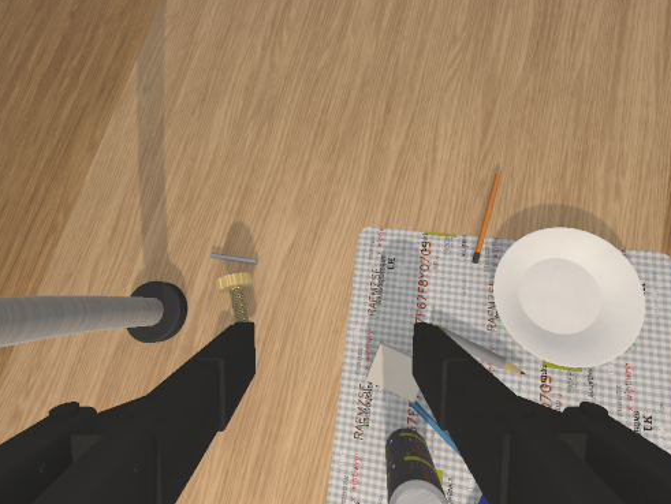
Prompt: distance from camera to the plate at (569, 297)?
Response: About 388 mm.

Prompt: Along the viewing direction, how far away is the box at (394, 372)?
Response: 372 mm from the camera.

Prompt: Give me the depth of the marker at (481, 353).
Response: I'd estimate 380 mm.

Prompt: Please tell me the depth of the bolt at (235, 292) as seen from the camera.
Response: It's 425 mm away.

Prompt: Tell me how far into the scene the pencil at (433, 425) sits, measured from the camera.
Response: Maybe 378 mm.

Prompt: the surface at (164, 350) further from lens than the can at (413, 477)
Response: Yes

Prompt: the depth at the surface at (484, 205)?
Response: The camera is 432 mm from the surface at (484, 205).

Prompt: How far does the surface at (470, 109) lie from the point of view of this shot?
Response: Its depth is about 463 mm.

